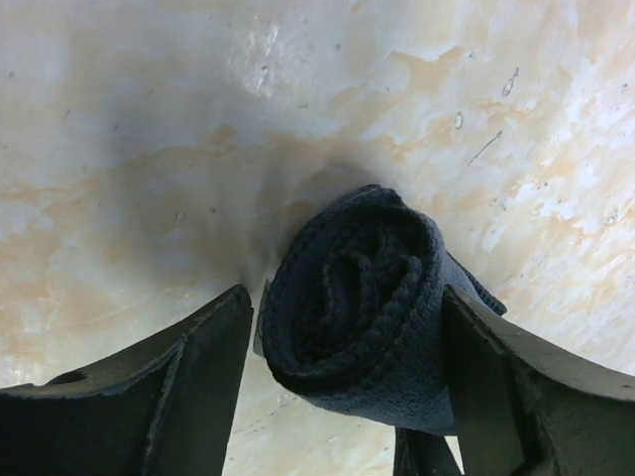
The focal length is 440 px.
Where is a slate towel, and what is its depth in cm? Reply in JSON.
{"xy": [350, 315], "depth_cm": 13.7}
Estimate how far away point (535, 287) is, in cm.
26.5
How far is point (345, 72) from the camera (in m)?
0.127
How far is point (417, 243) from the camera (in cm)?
13.7
